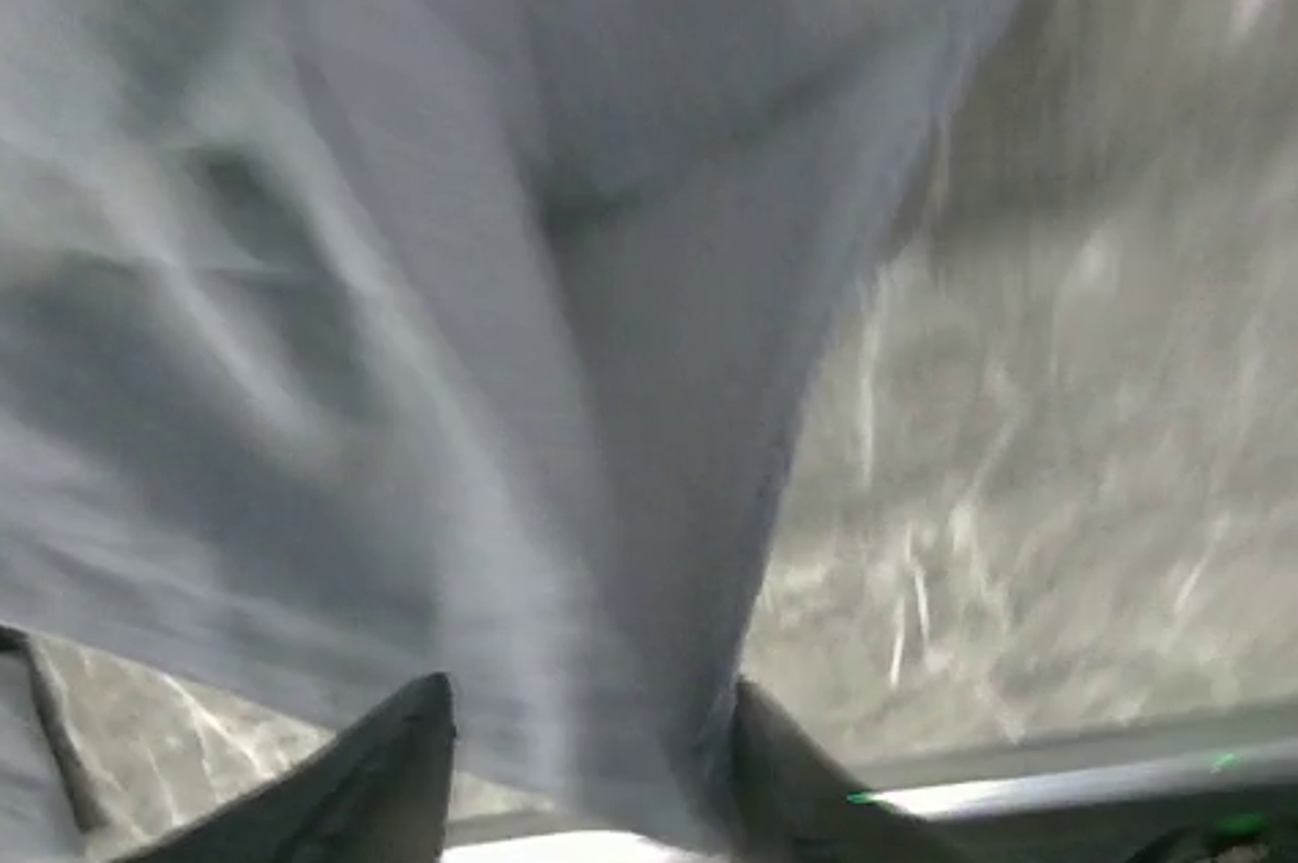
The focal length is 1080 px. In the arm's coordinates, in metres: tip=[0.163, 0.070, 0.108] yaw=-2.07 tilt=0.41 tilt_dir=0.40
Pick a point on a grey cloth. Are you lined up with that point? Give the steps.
Grey cloth: at (304, 312)
Spot straight below the gripper: (698, 490)
Offset right in the picture ≈ -0.092 m
Offset up in the picture ≈ 0.015 m
Picture right, in the arm's axes = (cos(yaw), sin(yaw)) = (cos(-2.07), sin(-2.07)) = (-0.479, -0.878)
Picture up, in the arm's axes = (-sin(yaw), cos(yaw)) = (0.878, -0.479)
Move = offset right × picture right + offset up × picture up = -0.092 × (-0.479, -0.878) + 0.015 × (0.878, -0.479) = (0.057, 0.074) m
New position = tip + move = (0.163, 0.070) + (0.057, 0.074) = (0.220, 0.144) m
Length of the move = √(0.057² + 0.074²) = 0.093 m
Lined up (within 0.02 m)? 0.093 ≥ 0.02, so no
